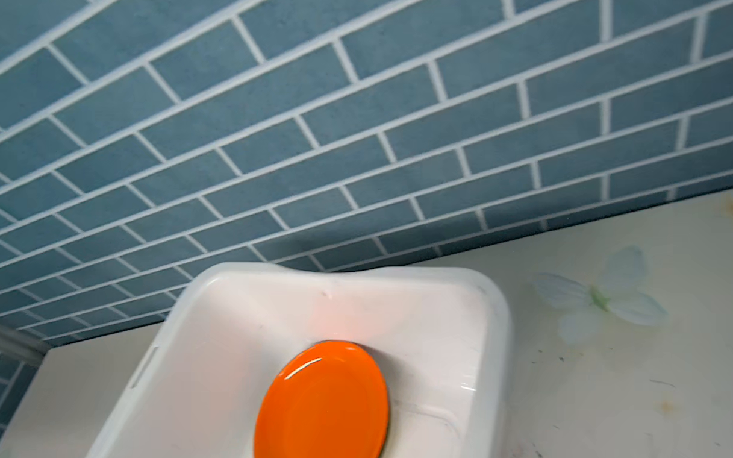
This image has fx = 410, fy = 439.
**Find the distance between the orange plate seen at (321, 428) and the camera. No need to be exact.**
Around 15 inches

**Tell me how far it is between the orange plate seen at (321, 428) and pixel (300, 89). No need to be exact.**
Around 11 inches

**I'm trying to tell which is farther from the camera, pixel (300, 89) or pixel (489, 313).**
Pixel (300, 89)

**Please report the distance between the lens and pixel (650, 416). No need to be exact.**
Around 11 inches

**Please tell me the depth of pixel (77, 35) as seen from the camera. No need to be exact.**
Around 14 inches

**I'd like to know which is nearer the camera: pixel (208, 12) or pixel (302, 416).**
Pixel (208, 12)

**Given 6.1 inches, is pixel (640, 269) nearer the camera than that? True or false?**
False

